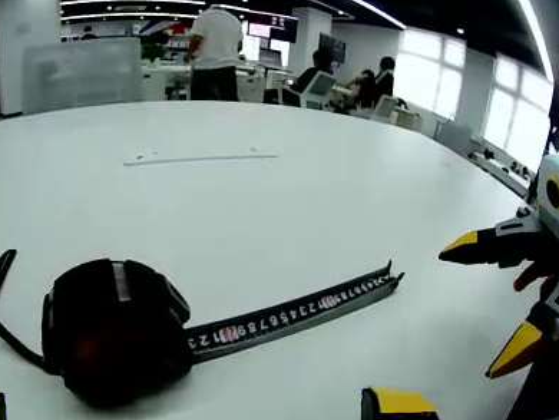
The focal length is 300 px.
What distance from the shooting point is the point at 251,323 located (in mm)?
215

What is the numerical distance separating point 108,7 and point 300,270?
730.7 centimetres

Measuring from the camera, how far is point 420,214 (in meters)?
0.507

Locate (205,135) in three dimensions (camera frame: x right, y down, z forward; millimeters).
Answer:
(-155, -165, 638)

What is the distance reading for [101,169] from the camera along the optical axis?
0.412 m

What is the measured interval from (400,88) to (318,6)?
100.71 inches

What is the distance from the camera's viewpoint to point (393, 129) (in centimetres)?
132.8

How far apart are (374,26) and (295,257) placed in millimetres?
7301

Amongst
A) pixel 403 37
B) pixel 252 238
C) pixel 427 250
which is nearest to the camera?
pixel 252 238

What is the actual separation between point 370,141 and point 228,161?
22.87 inches

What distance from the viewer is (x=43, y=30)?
320.5 centimetres

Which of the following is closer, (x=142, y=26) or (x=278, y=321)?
(x=278, y=321)

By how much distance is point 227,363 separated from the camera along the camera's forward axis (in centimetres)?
18.8

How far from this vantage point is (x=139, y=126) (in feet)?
2.110

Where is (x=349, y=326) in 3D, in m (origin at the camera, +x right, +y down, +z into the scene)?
(0.064, 0.096, 0.245)

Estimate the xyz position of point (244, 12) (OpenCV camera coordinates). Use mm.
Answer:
(-465, -4481, 5815)

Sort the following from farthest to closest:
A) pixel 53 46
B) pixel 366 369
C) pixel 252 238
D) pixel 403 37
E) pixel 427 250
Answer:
pixel 403 37, pixel 53 46, pixel 427 250, pixel 252 238, pixel 366 369

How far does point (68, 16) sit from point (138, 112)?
6.591 meters

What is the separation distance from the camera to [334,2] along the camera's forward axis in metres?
5.356

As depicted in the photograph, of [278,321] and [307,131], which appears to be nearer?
[278,321]

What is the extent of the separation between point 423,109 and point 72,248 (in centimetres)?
585.8

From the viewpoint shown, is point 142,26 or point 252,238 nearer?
point 252,238

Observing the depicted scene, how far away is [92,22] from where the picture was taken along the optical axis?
4782mm
